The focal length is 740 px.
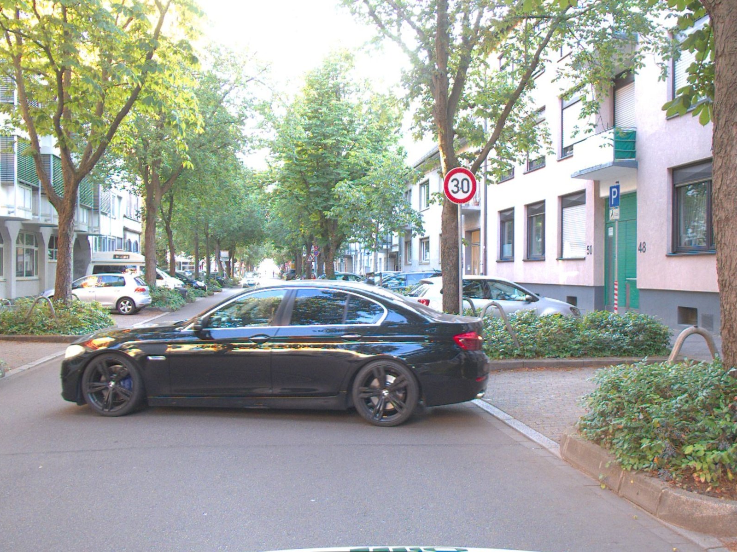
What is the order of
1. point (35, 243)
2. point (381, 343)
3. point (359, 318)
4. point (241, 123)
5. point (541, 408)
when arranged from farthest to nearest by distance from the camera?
point (35, 243) > point (241, 123) > point (359, 318) > point (541, 408) > point (381, 343)

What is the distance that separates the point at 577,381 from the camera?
1052 centimetres

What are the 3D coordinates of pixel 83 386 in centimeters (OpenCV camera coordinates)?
(-307, 113, 800)

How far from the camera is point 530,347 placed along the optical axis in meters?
12.3

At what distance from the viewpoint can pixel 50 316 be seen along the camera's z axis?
17534 millimetres

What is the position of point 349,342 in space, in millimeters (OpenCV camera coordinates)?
(-192, 652, 7716)

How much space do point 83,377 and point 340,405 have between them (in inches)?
111

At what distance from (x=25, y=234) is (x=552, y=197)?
2345 cm

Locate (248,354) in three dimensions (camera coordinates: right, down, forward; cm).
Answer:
(-125, 78, 775)

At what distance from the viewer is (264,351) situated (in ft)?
25.3

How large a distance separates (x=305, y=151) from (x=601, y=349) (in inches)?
1083

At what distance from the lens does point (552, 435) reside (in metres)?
7.15

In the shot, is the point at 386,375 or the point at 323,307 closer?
the point at 386,375

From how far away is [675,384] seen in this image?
5.70 metres

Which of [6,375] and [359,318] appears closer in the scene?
[359,318]

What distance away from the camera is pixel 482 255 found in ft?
105

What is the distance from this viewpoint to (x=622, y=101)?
20729 mm

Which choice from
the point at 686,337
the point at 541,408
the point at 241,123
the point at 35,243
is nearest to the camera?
the point at 686,337

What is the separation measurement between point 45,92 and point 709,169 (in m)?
14.3

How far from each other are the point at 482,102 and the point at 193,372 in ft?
30.2

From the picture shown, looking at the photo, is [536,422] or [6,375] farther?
[6,375]

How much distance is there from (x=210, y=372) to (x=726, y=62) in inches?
217

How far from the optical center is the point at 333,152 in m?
38.6
